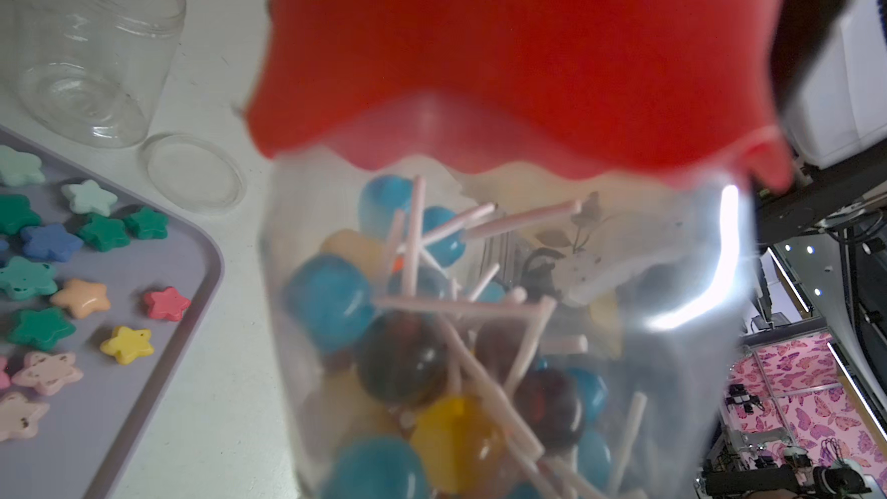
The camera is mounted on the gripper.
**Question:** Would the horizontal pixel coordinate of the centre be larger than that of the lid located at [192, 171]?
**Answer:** yes

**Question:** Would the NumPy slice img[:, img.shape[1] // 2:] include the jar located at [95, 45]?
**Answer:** no

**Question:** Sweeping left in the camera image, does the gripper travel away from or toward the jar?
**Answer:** toward

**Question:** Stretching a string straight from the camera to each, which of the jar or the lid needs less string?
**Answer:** the jar

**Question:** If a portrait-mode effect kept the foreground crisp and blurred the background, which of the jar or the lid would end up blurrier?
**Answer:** the lid

